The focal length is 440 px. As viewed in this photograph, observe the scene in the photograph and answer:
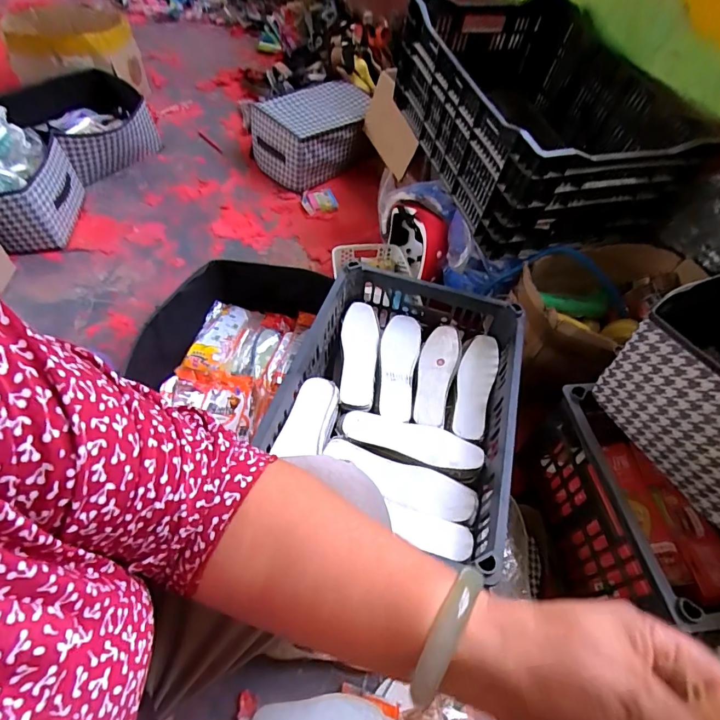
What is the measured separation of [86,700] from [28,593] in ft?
0.219

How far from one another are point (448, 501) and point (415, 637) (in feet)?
1.432

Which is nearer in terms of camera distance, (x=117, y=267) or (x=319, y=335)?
(x=319, y=335)

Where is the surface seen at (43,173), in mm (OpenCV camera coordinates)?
(-911, -535, 1256)

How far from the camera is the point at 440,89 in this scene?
34.98 inches

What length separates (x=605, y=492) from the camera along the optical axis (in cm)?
63.8

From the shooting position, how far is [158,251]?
1.267 metres

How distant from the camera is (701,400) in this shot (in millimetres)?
521

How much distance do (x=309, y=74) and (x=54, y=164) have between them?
1.019 meters

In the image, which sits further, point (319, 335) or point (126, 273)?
point (126, 273)

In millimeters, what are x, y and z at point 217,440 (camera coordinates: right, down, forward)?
(-95, 53, 291)

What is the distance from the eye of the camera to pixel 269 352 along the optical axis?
99.2cm

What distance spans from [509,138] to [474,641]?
0.746 meters

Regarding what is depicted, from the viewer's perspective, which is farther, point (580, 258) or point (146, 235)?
point (146, 235)

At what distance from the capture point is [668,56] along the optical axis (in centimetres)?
86.9

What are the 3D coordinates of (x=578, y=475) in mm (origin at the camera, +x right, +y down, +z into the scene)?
(349, 185, 699)

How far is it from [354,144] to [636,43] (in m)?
0.822

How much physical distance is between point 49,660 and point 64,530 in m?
0.052

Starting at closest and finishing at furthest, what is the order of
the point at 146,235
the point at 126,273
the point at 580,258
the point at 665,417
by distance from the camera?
the point at 665,417 → the point at 580,258 → the point at 126,273 → the point at 146,235

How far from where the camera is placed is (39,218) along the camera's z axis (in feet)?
3.900

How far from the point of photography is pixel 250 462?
0.298m

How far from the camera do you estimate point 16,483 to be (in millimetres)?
181

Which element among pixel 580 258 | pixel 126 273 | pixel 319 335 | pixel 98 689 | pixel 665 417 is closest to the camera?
pixel 98 689
